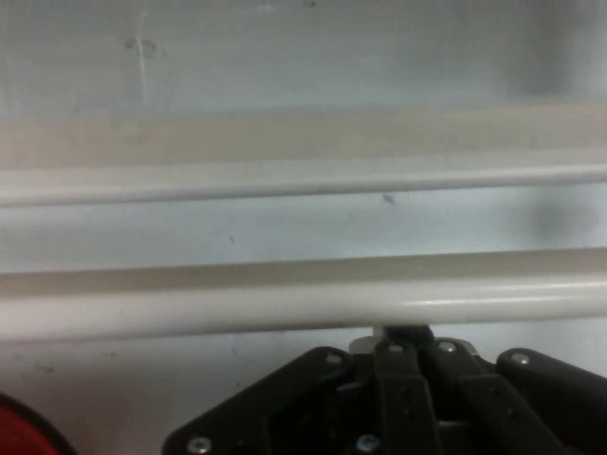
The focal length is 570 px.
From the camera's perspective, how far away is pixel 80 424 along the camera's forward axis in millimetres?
266

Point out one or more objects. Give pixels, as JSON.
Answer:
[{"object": "red bowl", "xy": [24, 432]}]

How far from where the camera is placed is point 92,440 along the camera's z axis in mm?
267

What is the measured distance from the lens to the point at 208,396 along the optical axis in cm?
26.5

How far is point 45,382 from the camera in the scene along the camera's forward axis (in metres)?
0.264
